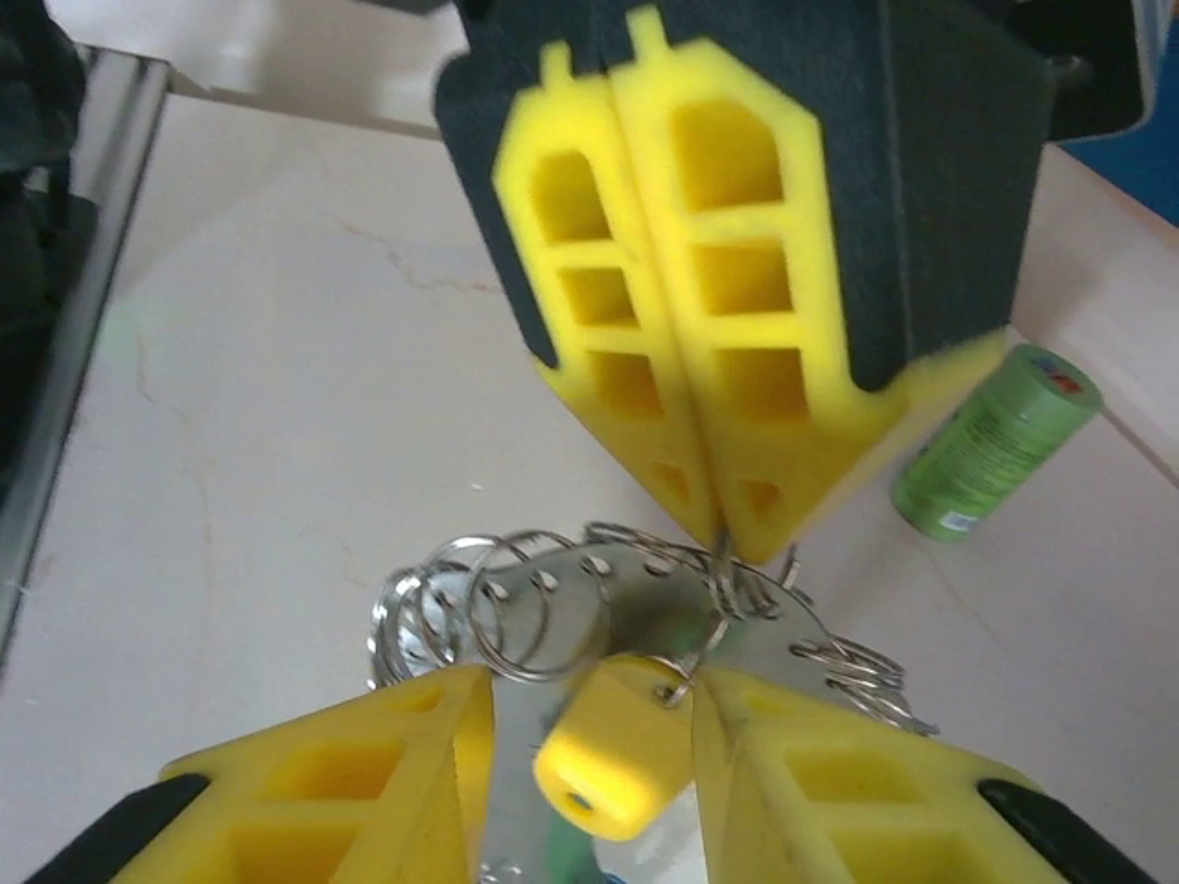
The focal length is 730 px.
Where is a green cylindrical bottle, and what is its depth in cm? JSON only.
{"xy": [995, 444], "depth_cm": 36.1}
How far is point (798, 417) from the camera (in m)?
0.078
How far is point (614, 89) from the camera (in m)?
0.067
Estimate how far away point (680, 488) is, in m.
0.094
